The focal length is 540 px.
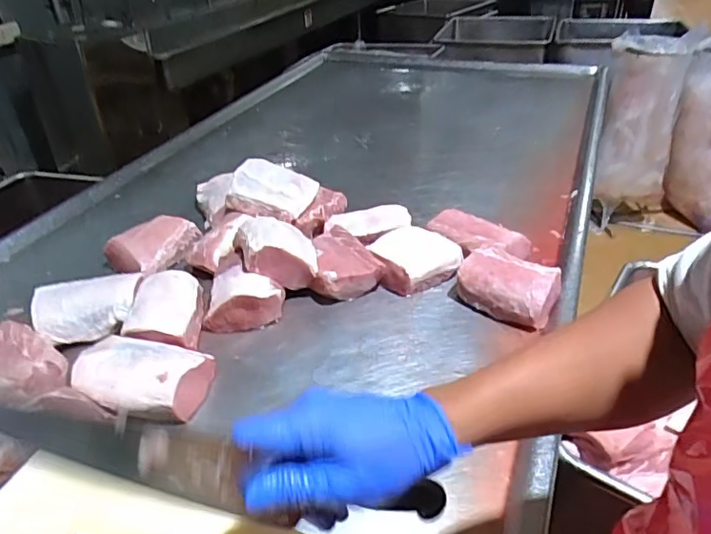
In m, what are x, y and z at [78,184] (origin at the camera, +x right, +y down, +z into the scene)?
(-1.051, -0.313, 2.050)

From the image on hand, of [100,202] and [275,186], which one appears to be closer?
[275,186]

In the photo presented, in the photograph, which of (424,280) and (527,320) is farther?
(424,280)

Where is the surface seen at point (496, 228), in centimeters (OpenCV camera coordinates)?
(26.6, -7.3, 102.3)

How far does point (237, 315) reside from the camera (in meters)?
0.885

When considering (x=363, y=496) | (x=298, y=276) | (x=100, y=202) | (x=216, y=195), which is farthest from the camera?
(x=100, y=202)

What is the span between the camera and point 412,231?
103.1cm

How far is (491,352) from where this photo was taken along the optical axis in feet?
2.747

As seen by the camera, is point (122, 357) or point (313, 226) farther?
point (313, 226)

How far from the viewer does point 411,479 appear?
33.7 cm

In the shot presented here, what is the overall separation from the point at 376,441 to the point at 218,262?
76.3 cm

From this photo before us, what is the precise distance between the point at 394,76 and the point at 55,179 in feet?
4.470

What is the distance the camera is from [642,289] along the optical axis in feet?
1.344

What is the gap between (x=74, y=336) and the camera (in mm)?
888

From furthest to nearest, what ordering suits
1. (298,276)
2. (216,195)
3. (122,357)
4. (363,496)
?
1. (216,195)
2. (298,276)
3. (122,357)
4. (363,496)

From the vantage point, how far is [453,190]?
1.305 m

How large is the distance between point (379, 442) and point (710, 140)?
9.007 feet

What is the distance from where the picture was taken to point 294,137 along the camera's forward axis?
1.734 meters

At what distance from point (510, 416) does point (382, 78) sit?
6.500 feet

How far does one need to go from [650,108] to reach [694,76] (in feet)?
0.684

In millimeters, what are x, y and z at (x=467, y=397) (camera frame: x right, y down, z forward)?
(76, 88, 365)

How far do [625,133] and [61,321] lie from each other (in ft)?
8.005

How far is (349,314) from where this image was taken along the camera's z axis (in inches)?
36.28
